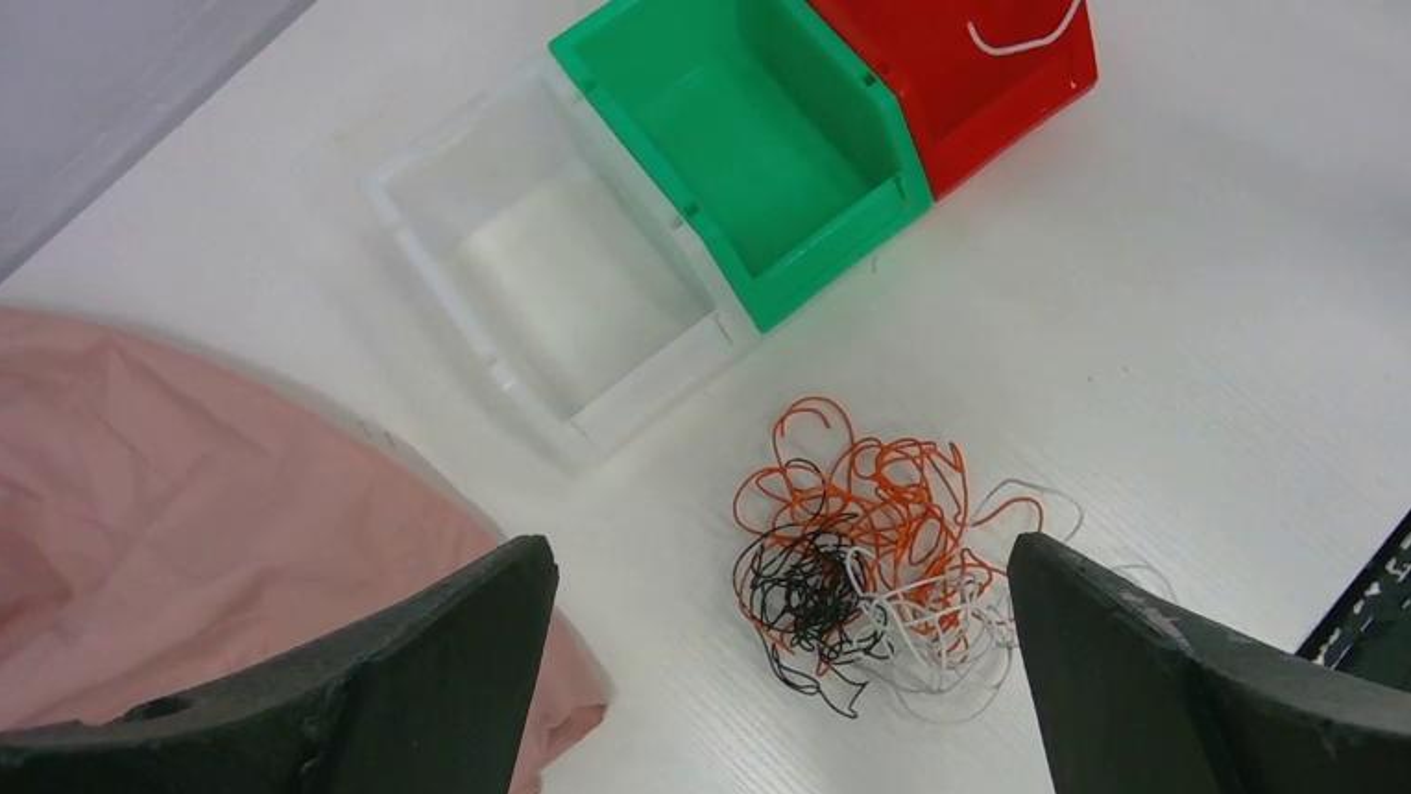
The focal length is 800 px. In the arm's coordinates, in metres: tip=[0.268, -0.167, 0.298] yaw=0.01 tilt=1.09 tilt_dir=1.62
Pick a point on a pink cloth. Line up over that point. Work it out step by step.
Pink cloth: pixel (215, 530)
Spot straight below the gripper: (824, 589)
Gap right in the image: about -0.315 m
Gap up in the image: about 0.031 m
Image right, in the arm's axes = (cos(yaw), sin(yaw)) = (cos(0.01), sin(0.01)) = (1.000, 0.010)
Image up, in the arm's axes = (-sin(yaw), cos(yaw)) = (-0.010, 1.000)
Move = gap right * image right + gap up * image up = -0.315 * (1.000, 0.010) + 0.031 * (-0.010, 1.000) = (-0.315, 0.028) m
Target = tip + move = (0.268, -0.167) + (-0.315, 0.028) = (-0.047, -0.139) m
Length of the move = sqrt((-0.315)^2 + 0.028^2) = 0.316 m
Lined up already (within 0.02 m)? 0.316 >= 0.02, so no
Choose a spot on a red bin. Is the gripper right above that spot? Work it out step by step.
Red bin: pixel (976, 93)
Spot straight below the gripper: (824, 589)
Gap right in the image: about 0.088 m
Gap up in the image: about 0.263 m
Image right, in the arm's axes = (cos(yaw), sin(yaw)) = (cos(0.01), sin(0.01)) = (1.000, 0.010)
Image up, in the arm's axes = (-sin(yaw), cos(yaw)) = (-0.010, 1.000)
Move = gap right * image right + gap up * image up = 0.088 * (1.000, 0.010) + 0.263 * (-0.010, 1.000) = (0.085, 0.264) m
Target = tip + move = (0.268, -0.167) + (0.085, 0.264) = (0.353, 0.097) m
Length of the move = sqrt(0.085^2 + 0.264^2) = 0.277 m
Lined up (within 0.02 m)? 0.277 >= 0.02, so no
